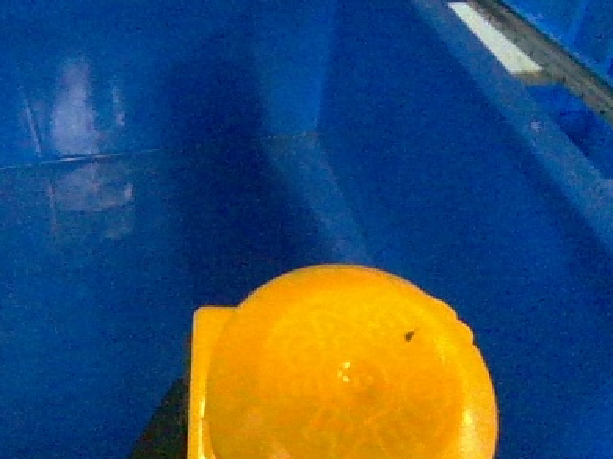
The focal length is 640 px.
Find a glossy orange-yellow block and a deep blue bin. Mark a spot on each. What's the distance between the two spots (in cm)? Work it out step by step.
Glossy orange-yellow block: at (340, 448), depth ≈ 6.2 cm
Deep blue bin: at (0, 155), depth ≈ 49.6 cm
Offset in the image plane ≈ 21.8 cm
Depth offset = 49.6 - 6.2 = 43.4 cm
Total distance = √(offset in the image plane² + depth offset²) = √(21.8² + 43.4²) = 48.6 cm
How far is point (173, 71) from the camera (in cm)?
46.8
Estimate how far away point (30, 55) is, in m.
0.444
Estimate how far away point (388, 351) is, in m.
0.066
